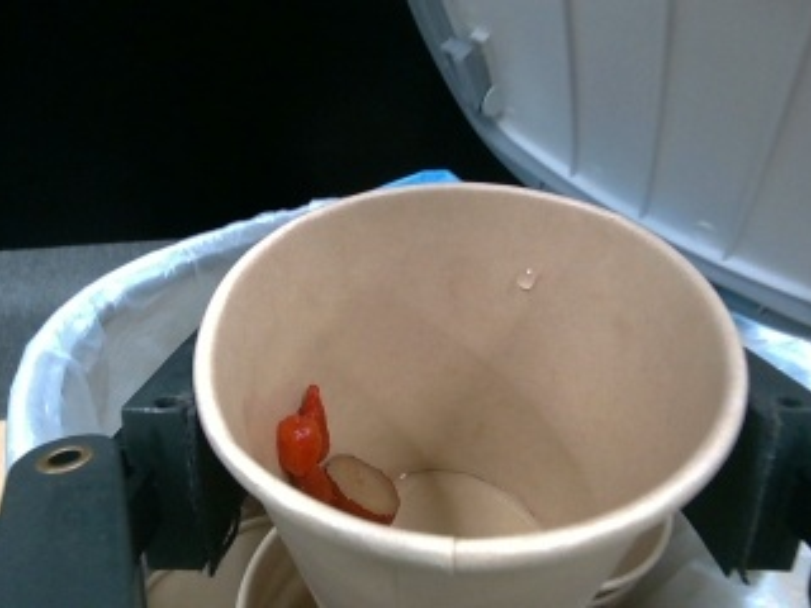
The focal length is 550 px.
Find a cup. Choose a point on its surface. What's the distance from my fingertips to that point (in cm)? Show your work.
Where the fingertips would meet: at (444, 336), depth ≈ 11.2 cm
Cup: at (508, 335), depth ≈ 12.7 cm
Forward = object depth - fingertip depth = 12.7 - 11.2 = 1.5 cm
Right of the fingertips ≈ 1.6 cm
Down from the fingertips ≈ 0.1 cm
Total distance = sqrt(forward^2 + right^2 + down^2) = sqrt(1.5^2 + 1.6^2 + 0.1^2) = 2.2 cm
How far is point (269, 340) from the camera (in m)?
0.093
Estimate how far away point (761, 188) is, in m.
0.152
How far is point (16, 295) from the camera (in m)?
1.347
